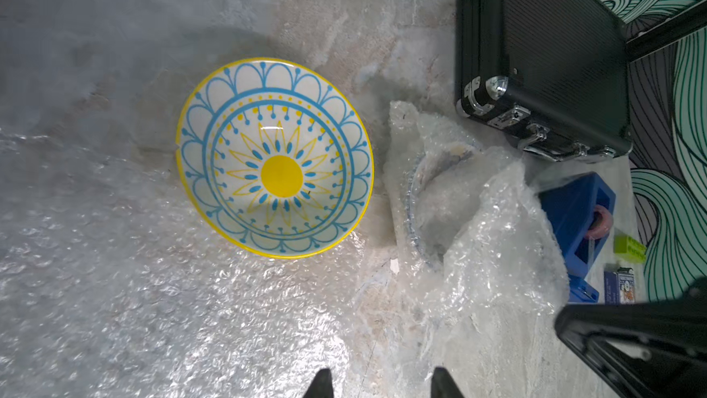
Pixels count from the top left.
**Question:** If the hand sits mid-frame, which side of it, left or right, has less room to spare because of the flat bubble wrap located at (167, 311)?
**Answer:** Left

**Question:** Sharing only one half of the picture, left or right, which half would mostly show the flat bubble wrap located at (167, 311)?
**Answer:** Left

